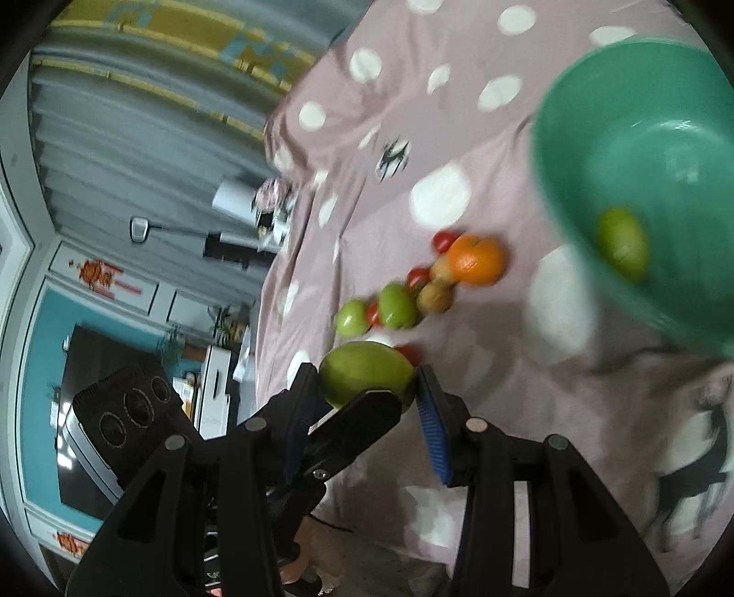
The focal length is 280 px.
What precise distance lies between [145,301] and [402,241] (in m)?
2.52

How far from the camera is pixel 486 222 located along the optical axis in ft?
0.73

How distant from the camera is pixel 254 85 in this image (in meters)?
0.77

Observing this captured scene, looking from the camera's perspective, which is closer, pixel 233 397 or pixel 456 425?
pixel 456 425

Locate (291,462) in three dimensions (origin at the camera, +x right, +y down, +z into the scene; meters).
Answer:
(-0.023, 0.049, 0.071)

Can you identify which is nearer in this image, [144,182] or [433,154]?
[433,154]

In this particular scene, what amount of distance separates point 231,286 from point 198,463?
7.615ft

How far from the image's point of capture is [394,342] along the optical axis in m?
0.27

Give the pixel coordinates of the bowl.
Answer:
(592, 151)

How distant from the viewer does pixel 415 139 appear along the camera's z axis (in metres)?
0.37

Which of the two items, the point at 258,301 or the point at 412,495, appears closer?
the point at 412,495

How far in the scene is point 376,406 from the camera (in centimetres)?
9.3

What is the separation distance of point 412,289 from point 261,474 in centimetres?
20.8

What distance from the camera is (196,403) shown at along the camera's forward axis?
1751mm

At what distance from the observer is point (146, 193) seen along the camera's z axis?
1.16 meters

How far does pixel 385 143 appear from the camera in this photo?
1.449ft

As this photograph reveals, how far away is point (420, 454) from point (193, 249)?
200.8 centimetres

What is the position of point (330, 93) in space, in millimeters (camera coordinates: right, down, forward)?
(-82, -445, 487)
